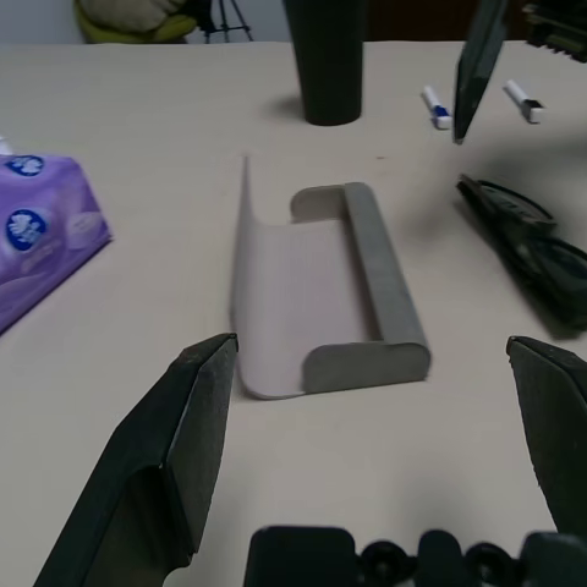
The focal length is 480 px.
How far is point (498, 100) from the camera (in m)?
0.49
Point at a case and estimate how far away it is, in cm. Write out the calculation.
Pixel: (325, 289)
Edge pixels: (232, 281), (397, 260)
Size in the image = √((397 - 232)² + (281 - 260)²) = 166 px
True size ≈ 9.6 cm
Depth = focal length · true size / size in the image = 480 · 9.6 / 166 = 27.8 cm
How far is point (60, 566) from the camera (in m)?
0.06
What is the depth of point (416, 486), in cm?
17.9
